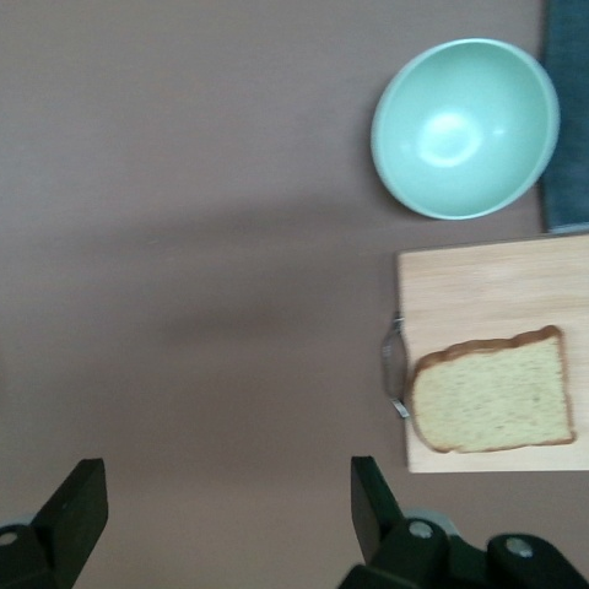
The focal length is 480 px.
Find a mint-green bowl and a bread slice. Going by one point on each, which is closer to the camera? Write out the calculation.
Mint-green bowl: pixel (466, 122), depth ≈ 39.8 cm
Bread slice: pixel (487, 395), depth ≈ 44.5 cm
Comparison: 39.8 < 44.5
Closer: mint-green bowl
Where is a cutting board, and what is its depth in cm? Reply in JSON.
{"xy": [507, 288], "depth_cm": 43.2}
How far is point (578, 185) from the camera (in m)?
0.407
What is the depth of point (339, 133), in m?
0.428
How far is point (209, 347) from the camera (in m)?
0.506
